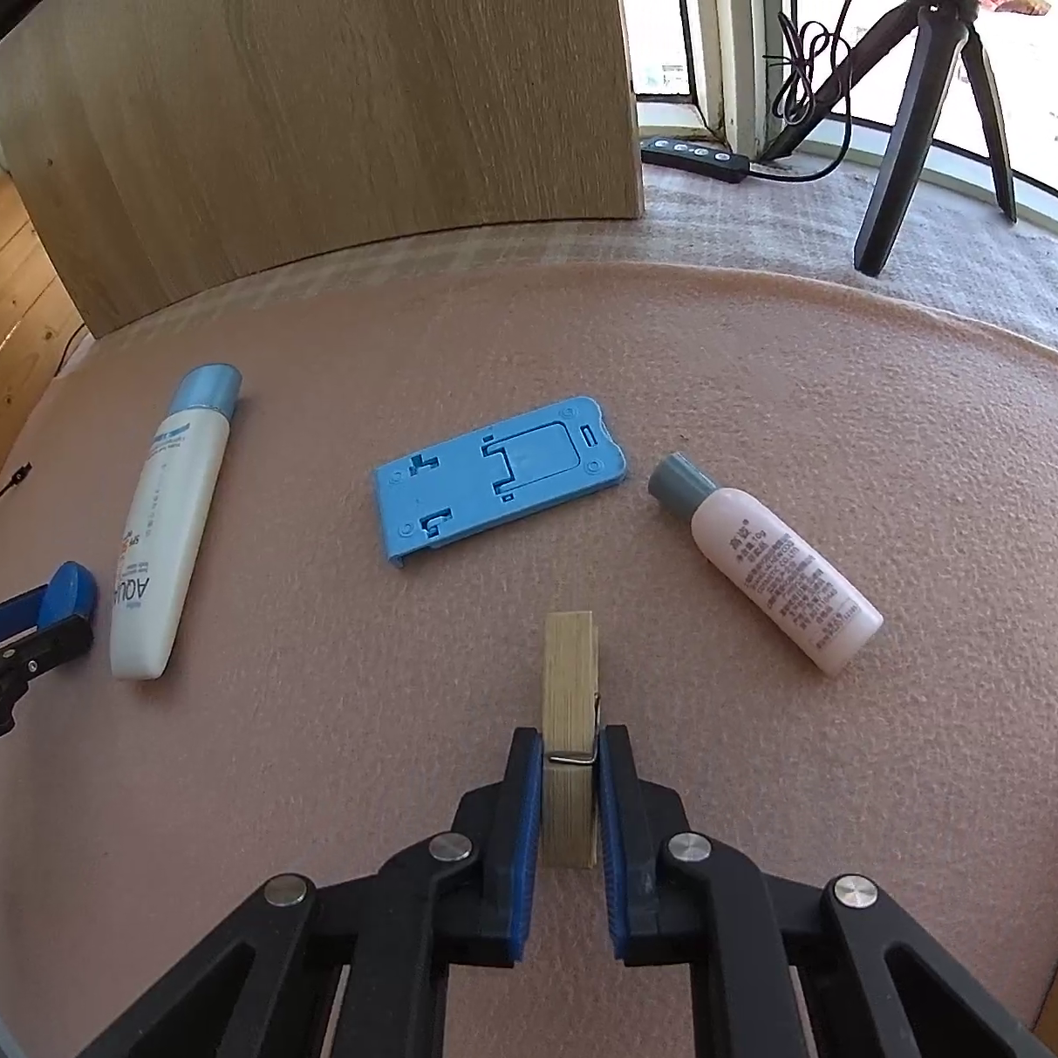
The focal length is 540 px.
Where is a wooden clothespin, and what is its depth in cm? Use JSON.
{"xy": [573, 644], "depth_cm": 12.2}
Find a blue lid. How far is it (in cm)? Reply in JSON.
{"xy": [209, 387], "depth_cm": 18.8}
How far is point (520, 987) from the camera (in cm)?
11.3
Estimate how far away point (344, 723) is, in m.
0.148
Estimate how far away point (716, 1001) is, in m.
0.046
